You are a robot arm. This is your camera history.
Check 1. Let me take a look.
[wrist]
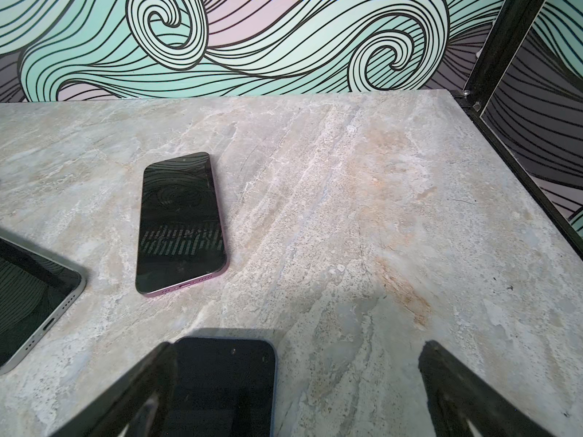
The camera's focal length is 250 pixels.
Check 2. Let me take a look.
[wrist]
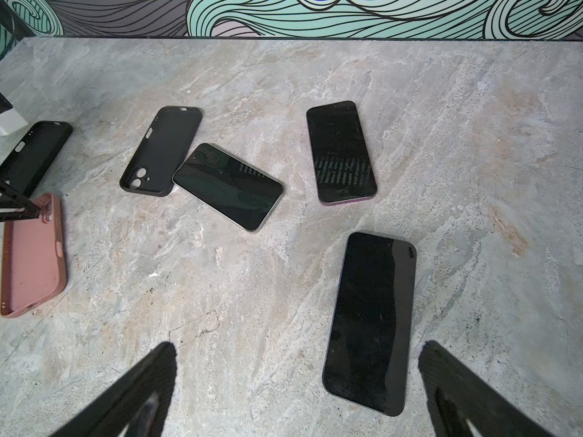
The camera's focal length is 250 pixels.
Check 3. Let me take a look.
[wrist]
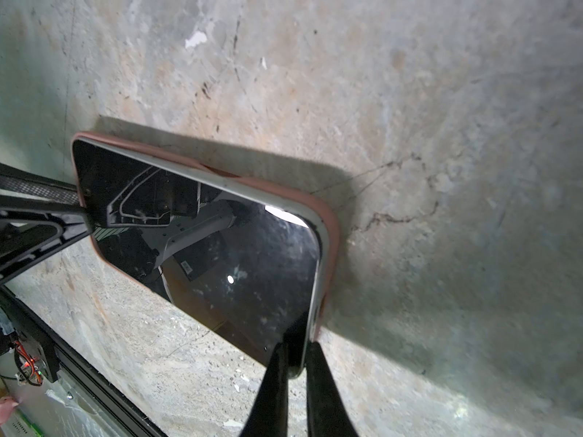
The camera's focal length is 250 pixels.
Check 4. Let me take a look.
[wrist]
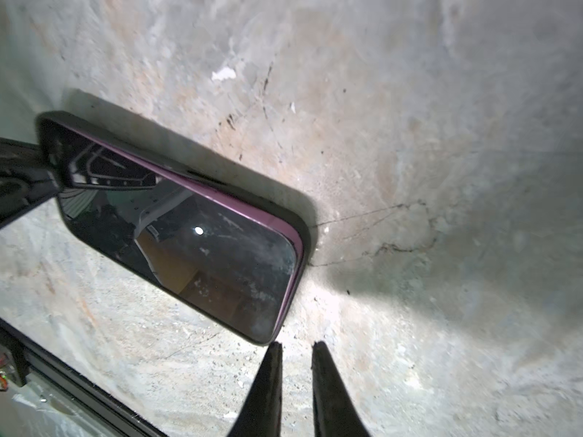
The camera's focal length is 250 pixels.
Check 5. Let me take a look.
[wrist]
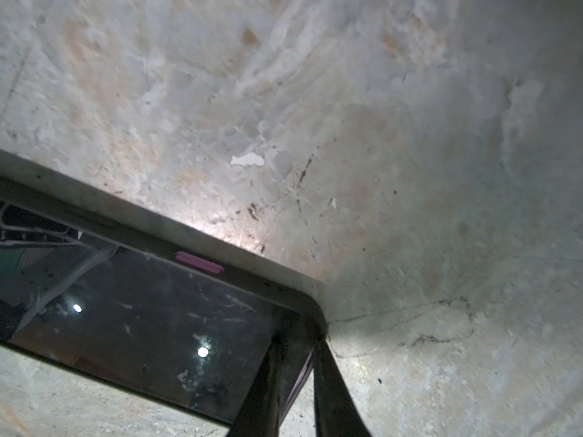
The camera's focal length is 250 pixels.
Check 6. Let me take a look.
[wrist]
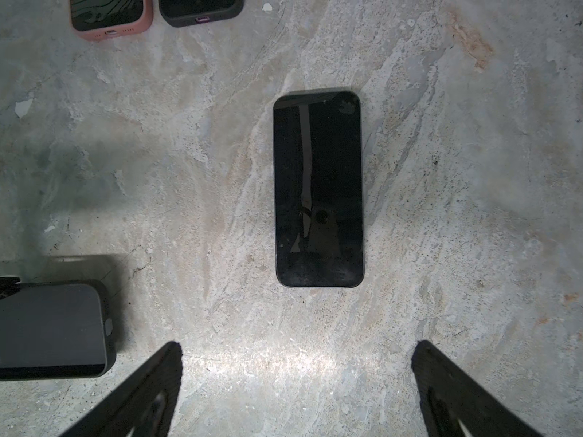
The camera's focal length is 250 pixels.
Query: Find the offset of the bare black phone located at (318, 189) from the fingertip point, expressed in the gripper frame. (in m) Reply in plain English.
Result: Seen from the gripper's frame, the fingertips reach the bare black phone located at (318, 189) by moving 0.021m right, 0.016m up and 0.123m forward.
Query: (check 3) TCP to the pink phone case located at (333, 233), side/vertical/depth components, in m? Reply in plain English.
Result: For the tool tip to get to the pink phone case located at (333, 233), move it 0.015m right, 0.042m up and 0.014m forward.
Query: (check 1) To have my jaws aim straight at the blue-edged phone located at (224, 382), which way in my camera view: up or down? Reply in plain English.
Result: To point straight at the blue-edged phone located at (224, 382), the robot's hand shifts in its camera picture down.
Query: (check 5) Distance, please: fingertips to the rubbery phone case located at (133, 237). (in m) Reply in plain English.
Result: Distance from the fingertips to the rubbery phone case located at (133, 237): 0.074m.
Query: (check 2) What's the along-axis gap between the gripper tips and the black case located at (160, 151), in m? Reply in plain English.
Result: The axial distance from the jaws to the black case located at (160, 151) is 0.310m.
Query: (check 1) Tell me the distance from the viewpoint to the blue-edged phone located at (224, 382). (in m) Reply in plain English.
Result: The camera sees the blue-edged phone located at (224, 382) at a depth of 0.145m.
